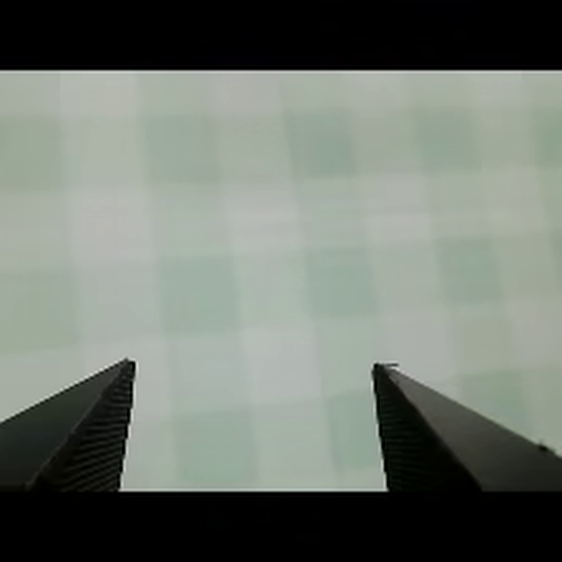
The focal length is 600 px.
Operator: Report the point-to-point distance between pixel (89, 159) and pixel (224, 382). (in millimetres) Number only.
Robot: 132
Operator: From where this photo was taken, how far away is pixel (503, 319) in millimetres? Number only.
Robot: 349
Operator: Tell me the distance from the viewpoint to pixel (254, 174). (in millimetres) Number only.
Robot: 325
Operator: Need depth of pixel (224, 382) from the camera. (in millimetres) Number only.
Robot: 307
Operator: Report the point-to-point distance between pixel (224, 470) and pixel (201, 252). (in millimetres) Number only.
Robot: 111
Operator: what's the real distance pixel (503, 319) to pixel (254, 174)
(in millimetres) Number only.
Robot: 166
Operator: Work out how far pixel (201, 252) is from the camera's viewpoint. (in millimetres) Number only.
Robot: 313
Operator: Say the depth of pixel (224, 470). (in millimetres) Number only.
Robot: 300
